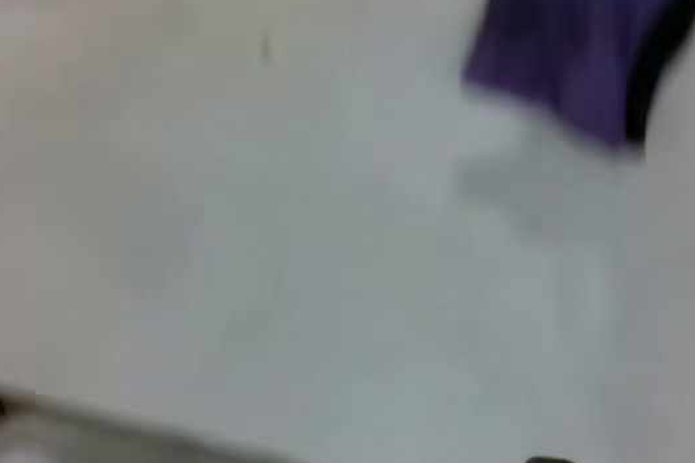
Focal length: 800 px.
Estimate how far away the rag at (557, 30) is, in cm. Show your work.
Actual size: about 9.0 cm
Edge pixels: (485, 9), (667, 63)
Size in the image = sqrt((667 - 485)^2 + (63 - 9)^2) = 190 px
Distance from the camera = focal length * actual size / size in the image = 800 * 9.0 / 190 = 37.9 cm
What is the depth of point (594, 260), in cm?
42.5
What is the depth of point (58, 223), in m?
0.466
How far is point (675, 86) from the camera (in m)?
0.394
